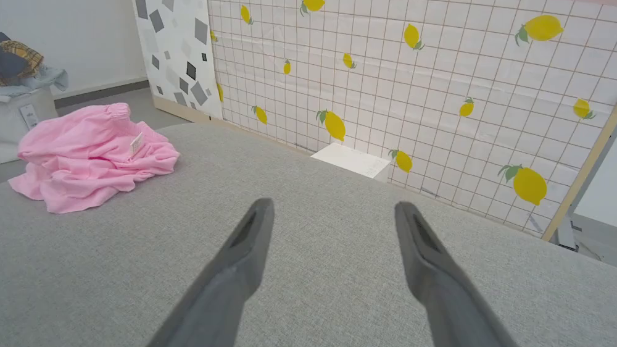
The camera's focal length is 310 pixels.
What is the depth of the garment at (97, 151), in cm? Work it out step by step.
Physical size ≈ 19.1 cm
Edges: (13, 190), (150, 127)
Apparent size = sqrt((150 - 13)^2 + (190 - 127)^2) = 151 px
Depth = focal length * physical size / apparent size = 310 * 19.1 / 151 = 39.2 cm
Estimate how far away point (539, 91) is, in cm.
68.7
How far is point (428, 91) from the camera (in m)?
0.824
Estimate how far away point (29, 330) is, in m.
0.230
